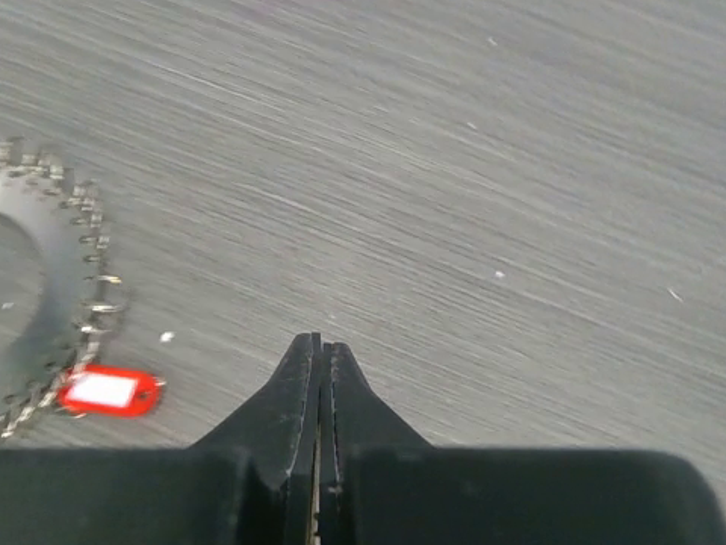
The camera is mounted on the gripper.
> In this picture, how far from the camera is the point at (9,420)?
The distance from the camera to the point at (9,420) is 26.0 cm.
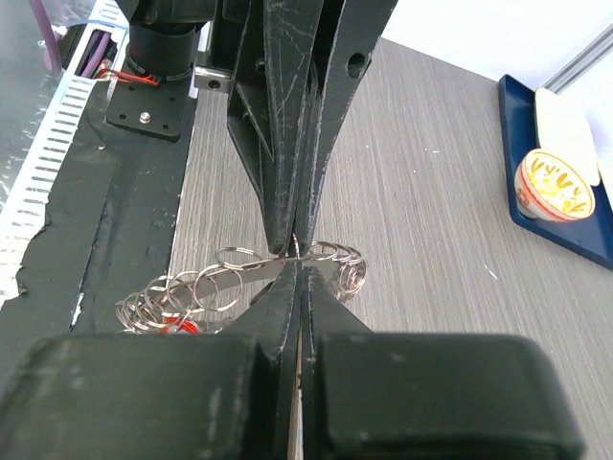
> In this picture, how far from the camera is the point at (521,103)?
The distance from the camera to the point at (521,103) is 69.8 cm.
